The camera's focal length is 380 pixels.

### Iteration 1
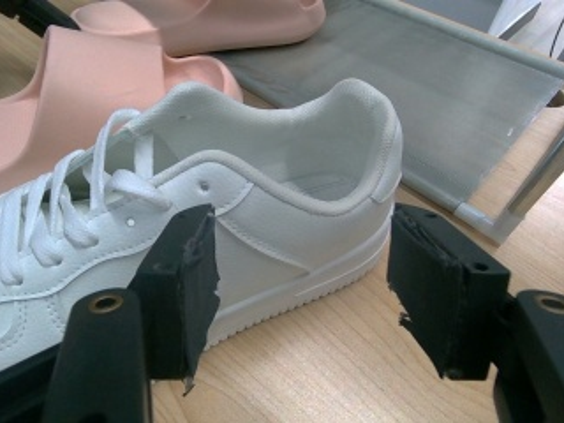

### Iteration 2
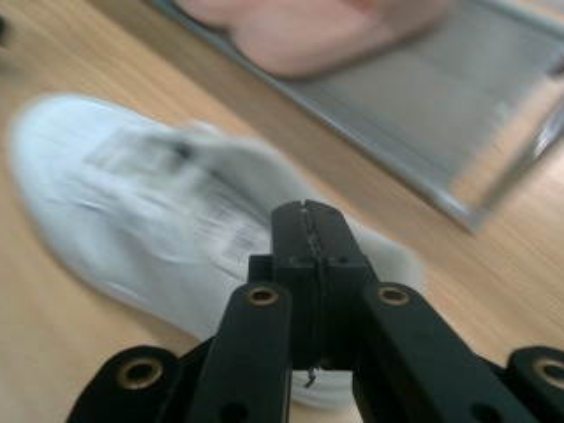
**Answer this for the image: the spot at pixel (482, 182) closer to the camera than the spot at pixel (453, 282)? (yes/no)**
no

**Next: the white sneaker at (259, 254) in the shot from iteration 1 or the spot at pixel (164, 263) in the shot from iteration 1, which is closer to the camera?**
spot at pixel (164, 263) in the shot from iteration 1

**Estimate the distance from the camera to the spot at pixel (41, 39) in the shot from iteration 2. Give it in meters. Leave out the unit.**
0.360

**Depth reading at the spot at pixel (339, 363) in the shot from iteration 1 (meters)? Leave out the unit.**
0.197

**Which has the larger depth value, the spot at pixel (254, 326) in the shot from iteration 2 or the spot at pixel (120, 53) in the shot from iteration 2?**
spot at pixel (120, 53) in the shot from iteration 2

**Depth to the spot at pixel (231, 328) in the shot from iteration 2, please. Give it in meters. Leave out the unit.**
0.064

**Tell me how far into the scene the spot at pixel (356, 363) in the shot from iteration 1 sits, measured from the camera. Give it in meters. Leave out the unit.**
0.198

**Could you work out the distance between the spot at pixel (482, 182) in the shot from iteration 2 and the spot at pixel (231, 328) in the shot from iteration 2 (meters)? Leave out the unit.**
0.283

